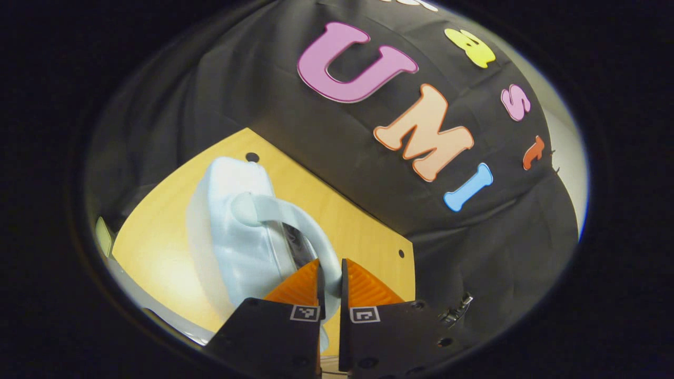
depth excess of the spot at pixel (465, 222) over the spot at pixel (225, 84) (metres) = 0.27
sensor-to-spot at pixel (372, 239) distance (metres) = 0.81
the spot at pixel (397, 70) camera distance (metres) = 0.35
greater camera distance (the spot at pixel (435, 284), the spot at pixel (229, 134)) = spot at pixel (435, 284)
measured depth of the spot at pixel (319, 211) (metres) = 0.70
straight-line distance the spot at pixel (319, 211) to the spot at pixel (225, 84) (metres) = 0.77
